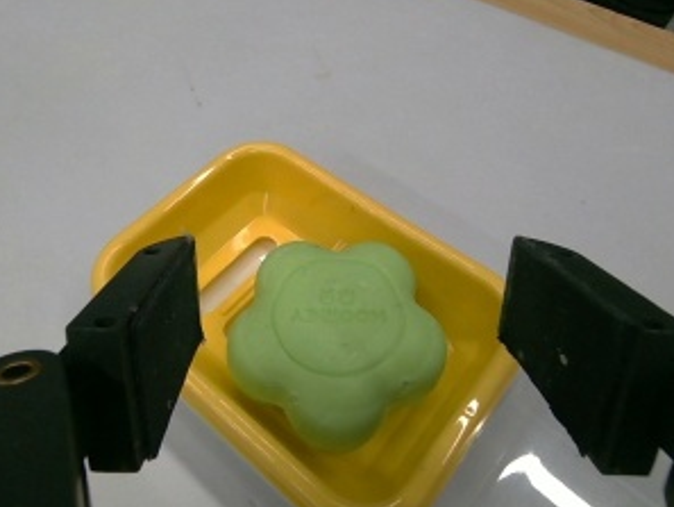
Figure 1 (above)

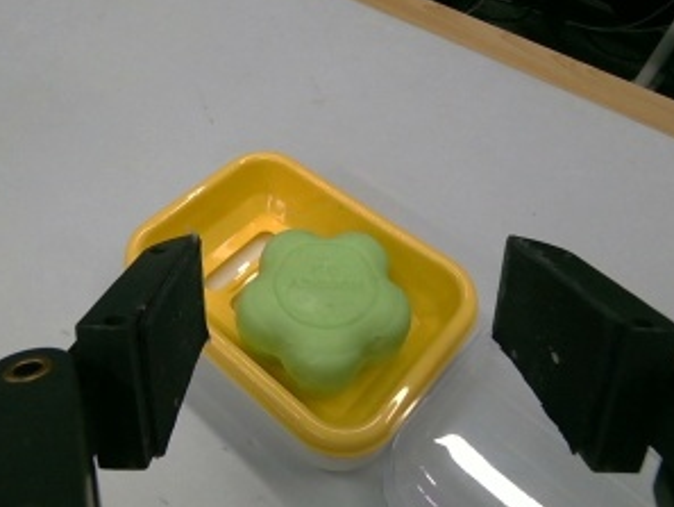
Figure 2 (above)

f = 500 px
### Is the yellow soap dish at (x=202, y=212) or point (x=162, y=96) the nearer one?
yellow soap dish at (x=202, y=212)

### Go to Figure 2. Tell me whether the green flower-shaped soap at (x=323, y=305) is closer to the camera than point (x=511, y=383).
yep

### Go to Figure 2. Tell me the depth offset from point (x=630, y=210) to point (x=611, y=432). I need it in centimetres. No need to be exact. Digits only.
-20

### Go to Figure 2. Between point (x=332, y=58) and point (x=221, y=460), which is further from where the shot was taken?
point (x=332, y=58)

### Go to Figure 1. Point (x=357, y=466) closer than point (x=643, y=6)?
yep

